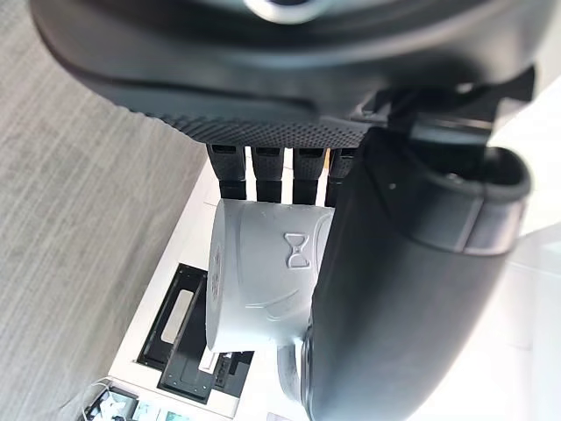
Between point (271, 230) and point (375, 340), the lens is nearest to point (375, 340).
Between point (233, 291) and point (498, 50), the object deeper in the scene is point (233, 291).
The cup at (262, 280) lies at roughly 11.2 centimeters from the camera.
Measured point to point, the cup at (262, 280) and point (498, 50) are 9.9 centimeters apart.
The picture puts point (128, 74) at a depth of 4.6 centimeters.
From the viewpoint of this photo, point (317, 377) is 6.7 centimeters away.
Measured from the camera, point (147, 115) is 6.4 centimeters away.
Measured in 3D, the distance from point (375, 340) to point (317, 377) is 2.4 centimeters.
